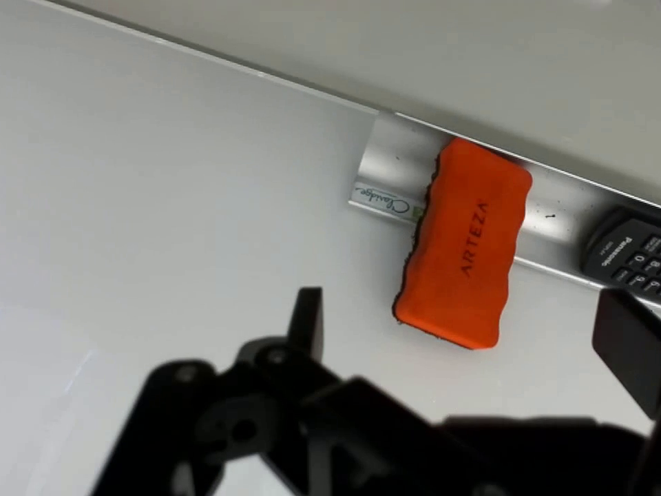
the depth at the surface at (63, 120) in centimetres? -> 32.8cm
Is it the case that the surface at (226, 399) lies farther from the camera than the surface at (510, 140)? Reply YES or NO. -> NO
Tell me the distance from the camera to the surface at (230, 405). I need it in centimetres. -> 11.2cm
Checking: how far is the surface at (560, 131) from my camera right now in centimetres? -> 29.8cm
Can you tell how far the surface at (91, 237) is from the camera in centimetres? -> 31.2cm
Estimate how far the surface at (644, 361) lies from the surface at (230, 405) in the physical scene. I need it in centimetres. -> 10.5cm
